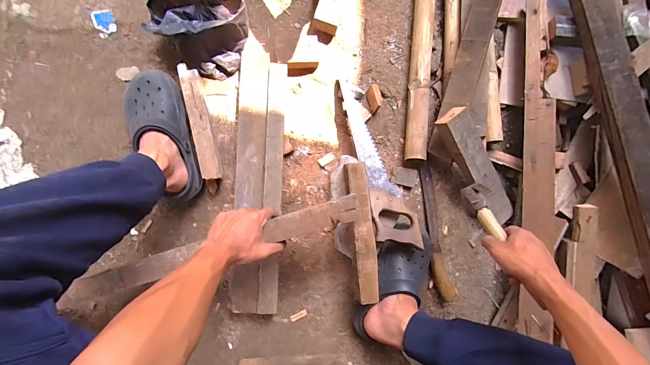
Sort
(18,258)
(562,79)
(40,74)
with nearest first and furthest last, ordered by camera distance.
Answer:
(18,258), (40,74), (562,79)

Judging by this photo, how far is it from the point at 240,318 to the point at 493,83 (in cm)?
80.4

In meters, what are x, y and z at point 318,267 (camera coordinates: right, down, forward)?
(-0.014, 0.198, 0.697)

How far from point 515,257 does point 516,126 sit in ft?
1.489

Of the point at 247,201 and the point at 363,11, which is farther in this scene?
the point at 363,11

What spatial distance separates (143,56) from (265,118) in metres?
0.312

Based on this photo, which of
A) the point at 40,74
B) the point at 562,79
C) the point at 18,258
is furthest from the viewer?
the point at 562,79

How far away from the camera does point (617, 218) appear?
2.246 feet

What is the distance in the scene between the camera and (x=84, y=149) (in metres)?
0.642

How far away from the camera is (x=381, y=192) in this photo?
63.1 cm

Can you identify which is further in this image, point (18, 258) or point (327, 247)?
point (327, 247)

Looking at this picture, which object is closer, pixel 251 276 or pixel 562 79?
pixel 251 276

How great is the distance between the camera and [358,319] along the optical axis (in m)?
0.660

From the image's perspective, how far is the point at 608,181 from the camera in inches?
27.96

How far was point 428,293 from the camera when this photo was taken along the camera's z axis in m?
0.734

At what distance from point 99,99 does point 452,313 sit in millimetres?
948

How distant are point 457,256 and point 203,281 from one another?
2.014 feet

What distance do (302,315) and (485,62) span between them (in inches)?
28.06

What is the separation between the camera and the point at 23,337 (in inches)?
8.98

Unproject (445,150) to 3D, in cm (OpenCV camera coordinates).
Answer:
(27.4, -7.4, 68.7)

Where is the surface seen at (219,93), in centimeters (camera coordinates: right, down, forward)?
(-24.2, -20.3, 69.1)

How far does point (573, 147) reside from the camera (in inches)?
30.02

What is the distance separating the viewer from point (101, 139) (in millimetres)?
648
